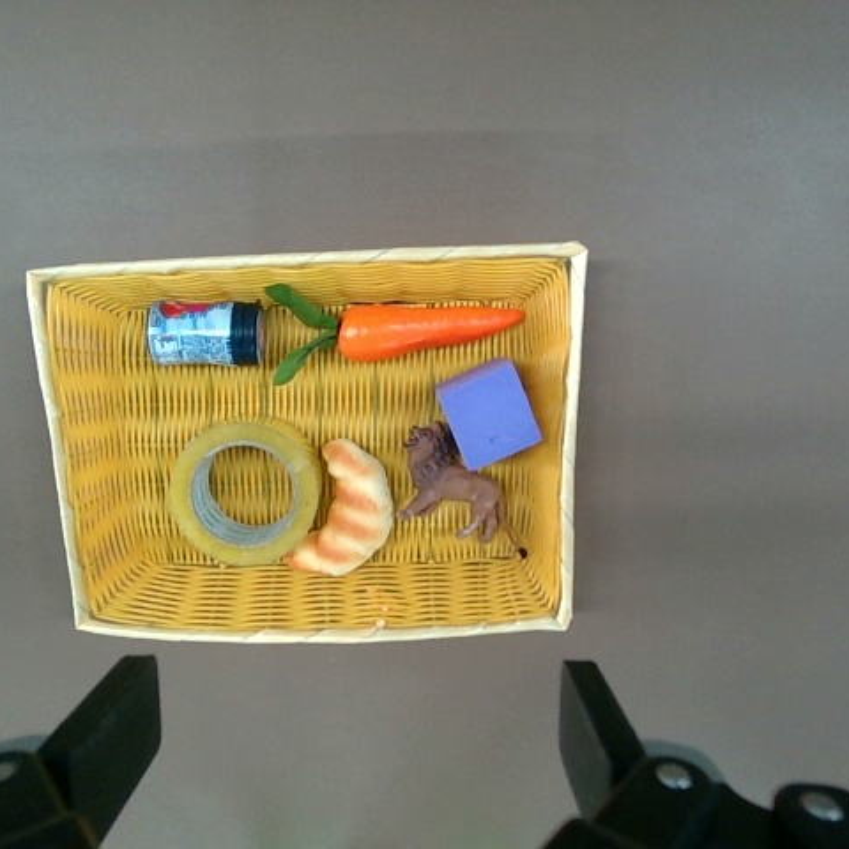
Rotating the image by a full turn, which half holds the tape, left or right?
Left.
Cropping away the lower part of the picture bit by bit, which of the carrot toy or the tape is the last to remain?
The carrot toy.
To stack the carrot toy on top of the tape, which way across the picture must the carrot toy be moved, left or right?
Left.
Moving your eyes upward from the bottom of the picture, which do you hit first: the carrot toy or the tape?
The tape.
